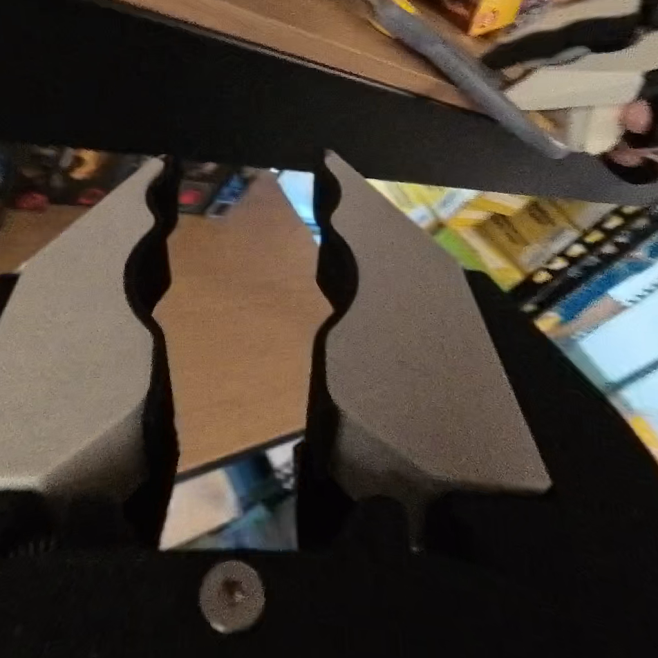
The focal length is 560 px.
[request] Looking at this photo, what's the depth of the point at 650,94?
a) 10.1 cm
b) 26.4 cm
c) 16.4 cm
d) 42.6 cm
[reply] b
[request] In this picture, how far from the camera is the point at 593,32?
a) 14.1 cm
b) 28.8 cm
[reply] b
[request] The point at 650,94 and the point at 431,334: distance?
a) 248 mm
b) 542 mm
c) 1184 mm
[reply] a
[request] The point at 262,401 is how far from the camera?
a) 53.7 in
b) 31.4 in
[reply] b
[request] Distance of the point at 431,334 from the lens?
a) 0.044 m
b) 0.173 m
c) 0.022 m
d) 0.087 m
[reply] d
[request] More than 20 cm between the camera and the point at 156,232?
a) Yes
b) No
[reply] b
